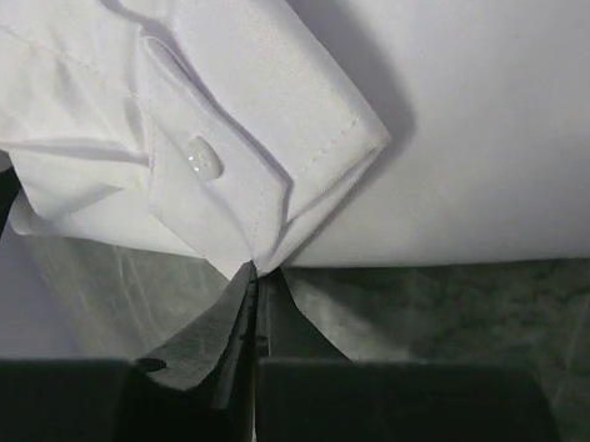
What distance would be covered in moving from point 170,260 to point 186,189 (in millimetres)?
97

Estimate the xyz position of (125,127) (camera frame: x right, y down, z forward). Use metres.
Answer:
(-0.053, -0.029, 0.151)

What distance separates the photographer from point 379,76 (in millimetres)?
97

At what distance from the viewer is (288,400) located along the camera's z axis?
0.03m

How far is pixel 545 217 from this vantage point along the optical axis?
8.7 cm

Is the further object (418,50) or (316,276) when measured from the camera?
(316,276)

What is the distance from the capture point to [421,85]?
0.09 m

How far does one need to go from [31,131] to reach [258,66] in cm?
11.1

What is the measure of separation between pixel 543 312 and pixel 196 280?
0.15 metres

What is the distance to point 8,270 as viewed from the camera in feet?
1.91

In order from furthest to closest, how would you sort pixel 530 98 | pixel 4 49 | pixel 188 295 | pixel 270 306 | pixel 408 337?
pixel 188 295
pixel 4 49
pixel 408 337
pixel 270 306
pixel 530 98

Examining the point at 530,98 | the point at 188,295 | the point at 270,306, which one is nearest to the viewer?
the point at 530,98

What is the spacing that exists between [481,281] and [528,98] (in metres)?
0.04

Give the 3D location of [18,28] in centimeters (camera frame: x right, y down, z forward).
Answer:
(-8.4, -5.8, 14.4)

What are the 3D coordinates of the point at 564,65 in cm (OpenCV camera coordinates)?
(4.0, -2.3, 7.3)

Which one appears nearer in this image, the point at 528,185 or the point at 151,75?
the point at 528,185

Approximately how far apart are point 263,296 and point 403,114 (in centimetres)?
5.2

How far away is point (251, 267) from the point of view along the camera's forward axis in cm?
13.6

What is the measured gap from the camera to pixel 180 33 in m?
0.12

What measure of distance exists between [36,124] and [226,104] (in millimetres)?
93

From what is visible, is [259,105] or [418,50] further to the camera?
[259,105]

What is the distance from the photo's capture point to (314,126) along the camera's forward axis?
0.343 ft

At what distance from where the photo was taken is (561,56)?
0.07 metres
